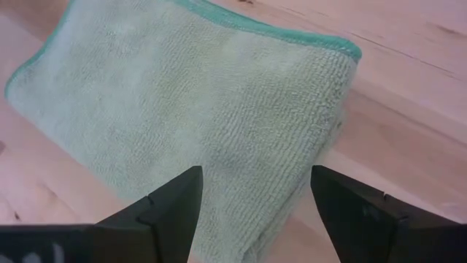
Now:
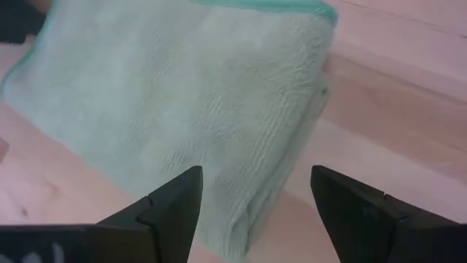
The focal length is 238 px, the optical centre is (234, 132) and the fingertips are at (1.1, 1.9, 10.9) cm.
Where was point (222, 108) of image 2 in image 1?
[238, 133]
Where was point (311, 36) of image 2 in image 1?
[336, 73]
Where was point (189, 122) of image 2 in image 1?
[202, 143]
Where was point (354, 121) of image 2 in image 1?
[366, 155]
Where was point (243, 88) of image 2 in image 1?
[261, 115]
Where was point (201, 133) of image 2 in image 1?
[215, 156]
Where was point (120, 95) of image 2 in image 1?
[132, 106]
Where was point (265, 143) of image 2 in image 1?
[282, 173]
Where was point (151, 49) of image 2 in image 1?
[169, 65]
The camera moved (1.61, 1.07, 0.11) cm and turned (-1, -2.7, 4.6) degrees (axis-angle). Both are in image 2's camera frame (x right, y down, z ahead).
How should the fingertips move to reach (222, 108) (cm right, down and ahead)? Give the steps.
In image 1: (238, 133)
Lens distortion: small
Without the rotation = (238, 133) rotated by (1, 2.7, -4.6) degrees = (249, 128)
Shift in x = 249 - 222 = 27 px
Pixels from centre = 249 - 234 = 15 px
Depth = (focal length * move right - pixels from centre * move ahead) / shift = (238 * 1.61 - 15 * 0.11) / 27 = (383.18 - 1.65) / 27 = 381.53 / 27 = 14.1 cm
Right of the camera = (x - centre x) * depth / focal length = (222 - 234) * 14.1 / 238 = -0.7 cm
Down from the camera = (y - centre y) * depth / focal length = (108 - 132) * 14.1 / 238 = -1.4 cm
Offset = (right, down, depth) - fingertips = (-0.7, -1.4, 14.1) - (1.1, 1.9, 10.9) = (-1.8, -3.3, 3.2) cm
Between the fingers? no
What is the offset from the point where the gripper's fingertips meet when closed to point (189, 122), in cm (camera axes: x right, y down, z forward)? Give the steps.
In image 1: (202, 143)
Lens distortion: small
Without the rotation = (202, 143) rotated by (1, 2.7, -4.6) degrees = (214, 141)
Shift in x = 214 - 189 = 25 px
Pixels from centre = 214 - 234 = -20 px
Depth = (focal length * move right - pixels from centre * move ahead) / shift = (238 * 1.61 - (-20) * 0.11) / 25 = (383.18 - (-2.2)) / 25 = 385.38 / 25 = 15.4 cm
Right of the camera = (x - centre x) * depth / focal length = (189 - 234) * 15.4 / 238 = -2.9 cm
Down from the camera = (y - centre y) * depth / focal length = (122 - 132) * 15.4 / 238 = -0.6 cm
Offset = (right, down, depth) - fingertips = (-2.9, -0.6, 15.4) - (1.1, 1.9, 10.9) = (-4.0, -2.5, 4.5) cm
Between the fingers? no
